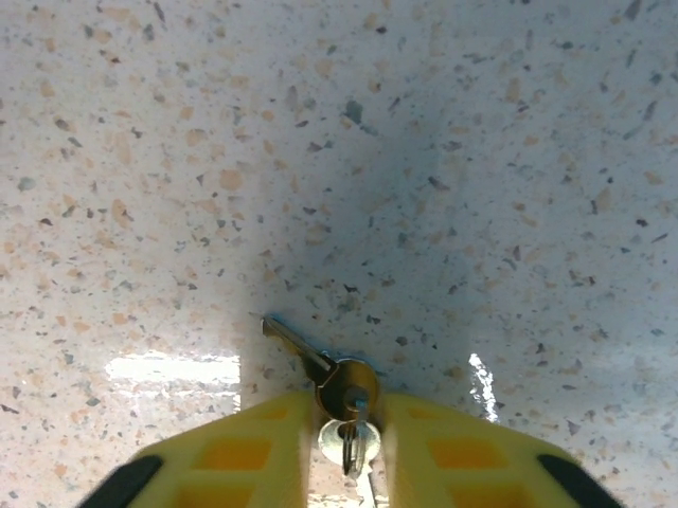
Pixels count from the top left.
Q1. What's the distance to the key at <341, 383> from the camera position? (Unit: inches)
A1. 3.5

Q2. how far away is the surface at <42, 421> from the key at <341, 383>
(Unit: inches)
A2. 2.9

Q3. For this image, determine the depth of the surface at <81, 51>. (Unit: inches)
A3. 3.0

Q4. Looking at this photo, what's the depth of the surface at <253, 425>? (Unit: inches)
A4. 2.9

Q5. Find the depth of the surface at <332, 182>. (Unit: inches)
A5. 3.2

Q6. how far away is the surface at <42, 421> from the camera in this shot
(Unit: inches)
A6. 3.8

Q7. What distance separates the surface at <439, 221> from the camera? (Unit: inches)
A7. 3.2

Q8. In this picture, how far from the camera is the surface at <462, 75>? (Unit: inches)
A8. 2.9

